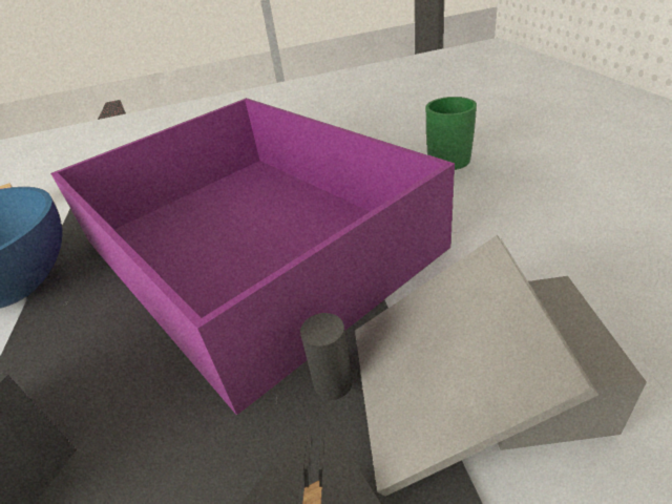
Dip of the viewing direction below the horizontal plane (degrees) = 38
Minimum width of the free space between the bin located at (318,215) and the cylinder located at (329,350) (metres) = 0.013
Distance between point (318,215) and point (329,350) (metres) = 0.199
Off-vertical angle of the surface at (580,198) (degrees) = 90
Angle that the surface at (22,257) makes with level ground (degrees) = 81
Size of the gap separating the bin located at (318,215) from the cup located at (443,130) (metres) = 0.098
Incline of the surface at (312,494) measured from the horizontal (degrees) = 0
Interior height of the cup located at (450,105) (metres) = 0.056
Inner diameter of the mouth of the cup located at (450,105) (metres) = 0.043
